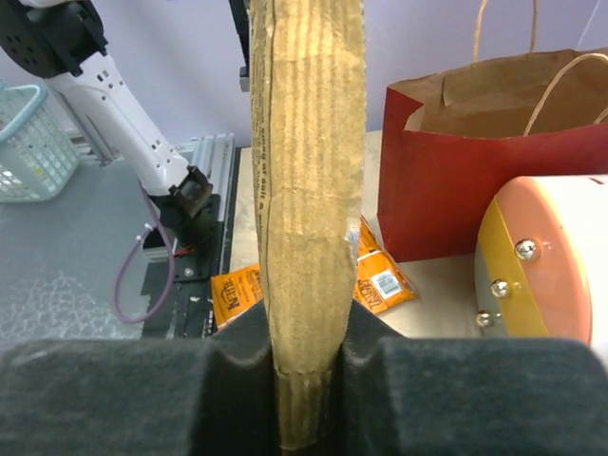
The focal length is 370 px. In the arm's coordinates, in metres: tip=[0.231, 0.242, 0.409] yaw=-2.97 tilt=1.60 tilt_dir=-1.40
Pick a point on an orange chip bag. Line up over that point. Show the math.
Orange chip bag: at (383, 287)
Spot straight below the gripper: (348, 455)
Gap right in the image ≈ 0.066 m
Gap up in the image ≈ 0.218 m
Image right, in the arm's axes = (cos(yaw), sin(yaw)) = (cos(-2.97), sin(-2.97)) = (-0.985, -0.171)
Image up, in the arm's axes = (-sin(yaw), cos(yaw)) = (0.171, -0.985)
Move = gap right · image right + gap up · image up = 0.066 · (-0.985, -0.171) + 0.218 · (0.171, -0.985) = (-0.028, -0.226) m
New position = tip + move = (0.231, 0.242) + (-0.028, -0.226) = (0.203, 0.016) m
Distance to move = √((-0.028)² + (-0.226)²) = 0.228 m
Lined up already (within 0.02 m)? 0.228 ≥ 0.02, so no
